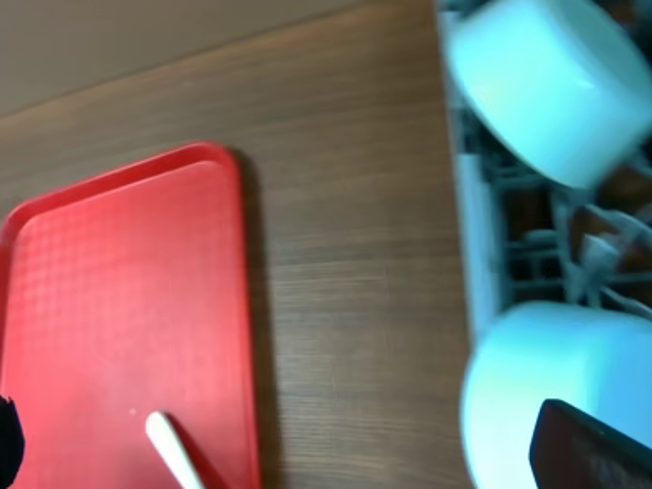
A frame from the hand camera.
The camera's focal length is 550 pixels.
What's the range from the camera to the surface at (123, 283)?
48.3 centimetres
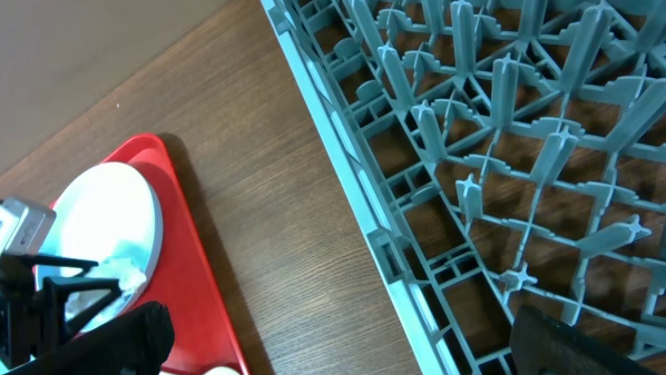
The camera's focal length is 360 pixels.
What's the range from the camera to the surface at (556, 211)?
25.1 centimetres
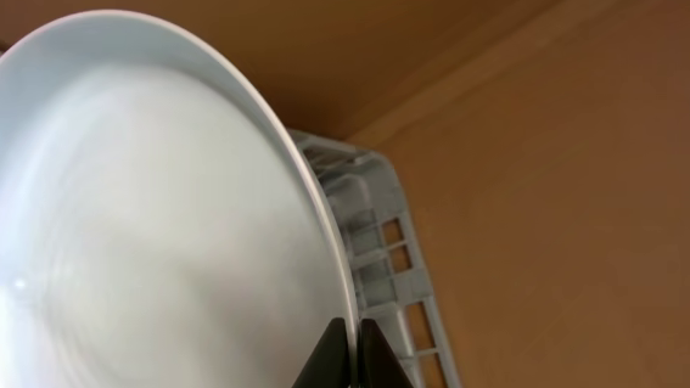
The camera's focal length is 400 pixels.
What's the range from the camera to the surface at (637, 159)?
31.5 centimetres
